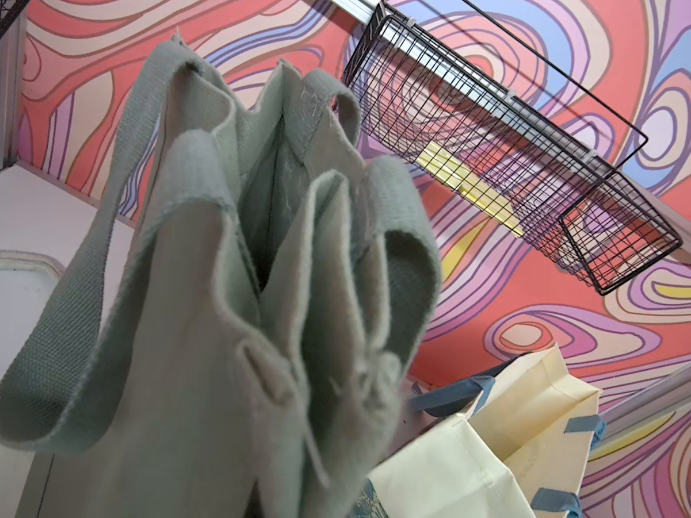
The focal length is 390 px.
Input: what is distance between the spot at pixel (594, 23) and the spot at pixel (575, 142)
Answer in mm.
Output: 131
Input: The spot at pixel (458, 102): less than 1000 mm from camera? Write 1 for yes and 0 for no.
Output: 1
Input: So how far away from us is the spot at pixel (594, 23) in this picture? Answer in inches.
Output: 20.0
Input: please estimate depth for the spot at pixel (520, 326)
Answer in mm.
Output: 751
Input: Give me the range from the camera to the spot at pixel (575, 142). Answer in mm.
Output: 530
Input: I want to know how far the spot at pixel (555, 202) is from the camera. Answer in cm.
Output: 60.6
